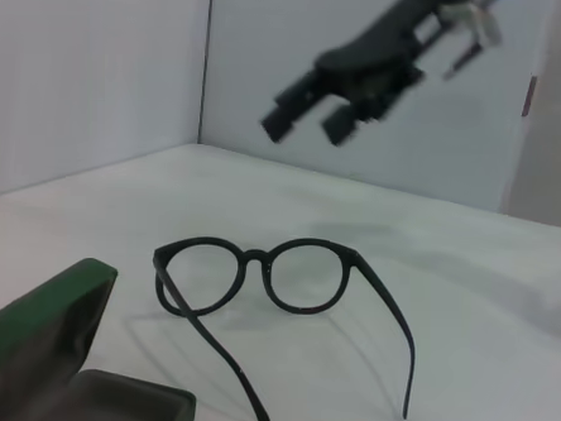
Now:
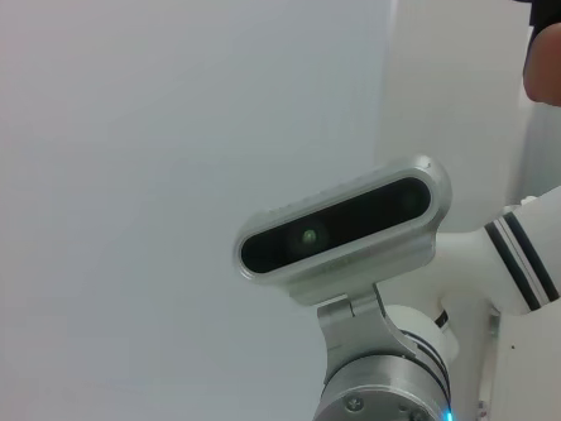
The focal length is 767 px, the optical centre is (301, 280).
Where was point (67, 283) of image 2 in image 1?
[290, 6]
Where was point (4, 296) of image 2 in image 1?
[240, 15]
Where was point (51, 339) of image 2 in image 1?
[275, 55]
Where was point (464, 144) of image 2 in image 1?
out of view
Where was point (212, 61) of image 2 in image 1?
out of view
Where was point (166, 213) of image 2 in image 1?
out of view
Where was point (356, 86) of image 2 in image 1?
out of view
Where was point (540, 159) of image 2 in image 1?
out of view
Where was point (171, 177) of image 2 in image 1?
out of view
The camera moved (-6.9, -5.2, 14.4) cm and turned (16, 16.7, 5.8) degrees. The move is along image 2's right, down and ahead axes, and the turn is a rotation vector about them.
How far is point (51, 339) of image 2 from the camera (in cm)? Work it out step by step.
Match in image 1: (275, 55)
Lens distortion: small
With the camera's turn undone = (275, 55) rotated by (-16, -16.7, -5.8) degrees = (35, 286)
Shift in y = 286 - 339 = -53 px
Pixels from centre = 286 - 280 = 6 px
Depth = (focal length · move down - pixels from centre · move ahead) / shift = (767 · (-5.2) - 6 · 14.4) / (-53) = (-3988.4 - 86.4) / (-53) = -4074.8 / (-53) = 76.9 cm
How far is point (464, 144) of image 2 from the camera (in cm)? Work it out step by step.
Match in image 1: out of view, so can't triangulate
Estimated depth ≈ 160.7 cm
